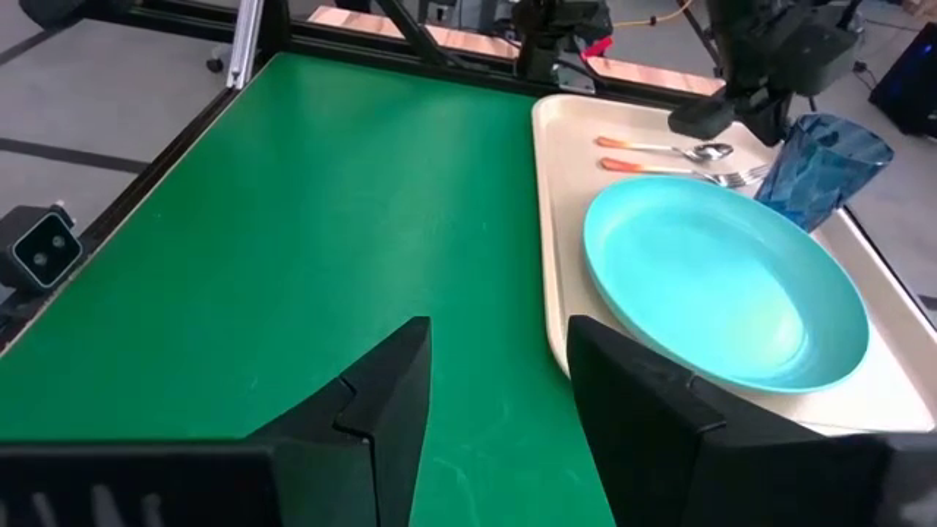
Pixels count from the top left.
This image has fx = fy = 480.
The picture puts the tray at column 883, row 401 at a depth of 38 centimeters.
Measured left/right from the fingertips, the tray sits 33 centimeters to the right.
